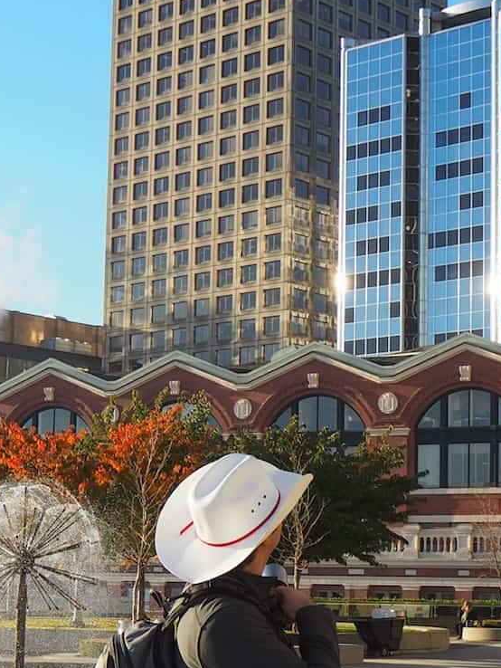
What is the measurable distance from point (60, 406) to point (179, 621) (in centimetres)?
6985

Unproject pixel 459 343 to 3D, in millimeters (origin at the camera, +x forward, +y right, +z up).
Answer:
(63772, 9686, -439)

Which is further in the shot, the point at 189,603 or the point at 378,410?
the point at 378,410

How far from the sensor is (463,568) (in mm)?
62044

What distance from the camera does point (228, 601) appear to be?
4492 mm

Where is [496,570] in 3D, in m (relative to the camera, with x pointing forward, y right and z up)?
(60.37, 10.86, -10.42)

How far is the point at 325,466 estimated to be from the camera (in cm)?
4607

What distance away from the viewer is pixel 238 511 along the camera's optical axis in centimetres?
466

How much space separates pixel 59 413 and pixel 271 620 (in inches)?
2760

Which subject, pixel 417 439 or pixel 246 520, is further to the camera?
pixel 417 439

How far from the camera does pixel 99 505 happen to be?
40226mm

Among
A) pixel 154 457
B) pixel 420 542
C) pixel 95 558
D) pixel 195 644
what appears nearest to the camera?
pixel 195 644

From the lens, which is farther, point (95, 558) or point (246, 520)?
point (95, 558)

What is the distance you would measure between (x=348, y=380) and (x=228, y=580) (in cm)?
6186

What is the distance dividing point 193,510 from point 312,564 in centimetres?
6086

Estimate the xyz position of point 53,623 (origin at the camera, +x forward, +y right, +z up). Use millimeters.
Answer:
(31207, -4461, -6550)

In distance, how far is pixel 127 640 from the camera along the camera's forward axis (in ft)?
15.2

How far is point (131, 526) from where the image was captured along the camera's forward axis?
133ft

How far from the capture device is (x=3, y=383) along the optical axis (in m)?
75.3

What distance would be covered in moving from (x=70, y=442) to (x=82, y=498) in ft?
10.6

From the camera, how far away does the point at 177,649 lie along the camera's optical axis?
4.59 meters

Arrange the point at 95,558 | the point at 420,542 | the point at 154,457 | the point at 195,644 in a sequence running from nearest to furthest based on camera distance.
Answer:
1. the point at 195,644
2. the point at 154,457
3. the point at 95,558
4. the point at 420,542

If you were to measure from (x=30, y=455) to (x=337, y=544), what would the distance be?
441 inches
